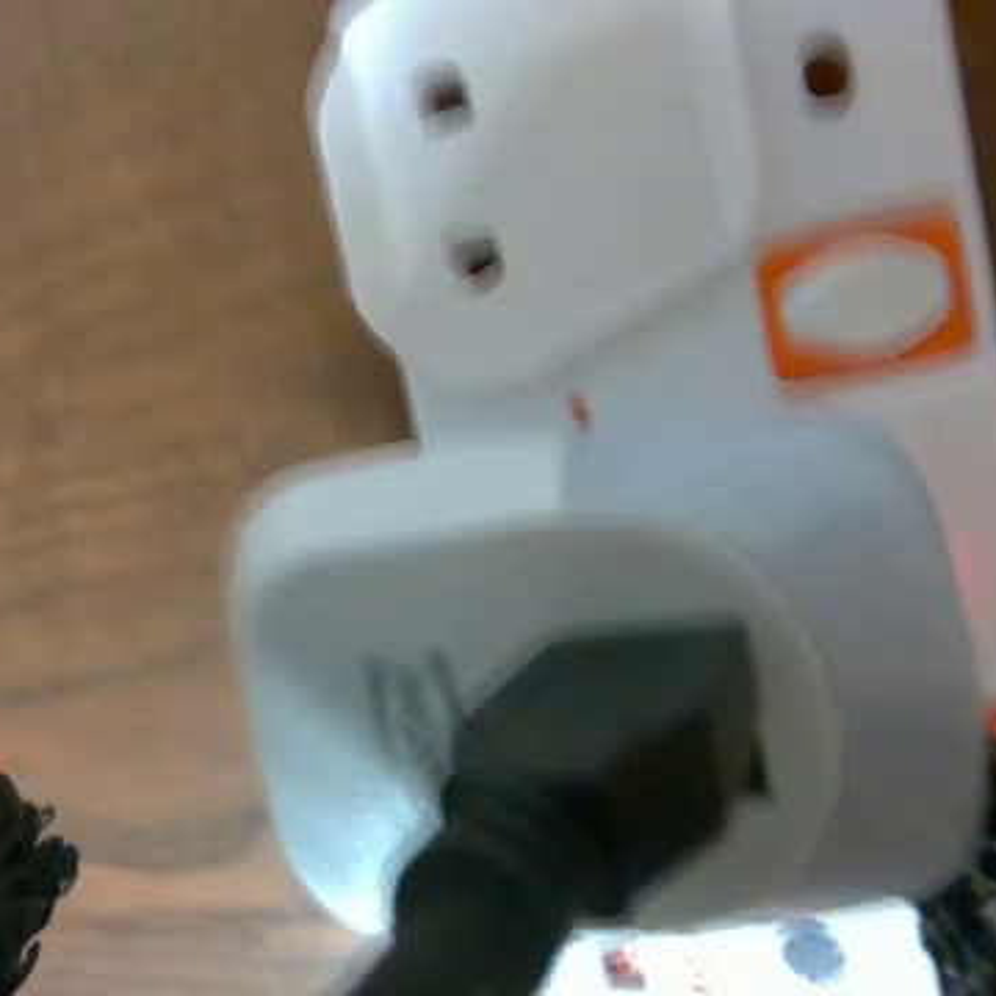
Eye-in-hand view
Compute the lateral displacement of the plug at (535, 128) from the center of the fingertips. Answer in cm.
Right 1.1 cm.

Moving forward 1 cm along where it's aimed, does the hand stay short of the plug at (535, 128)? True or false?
True.

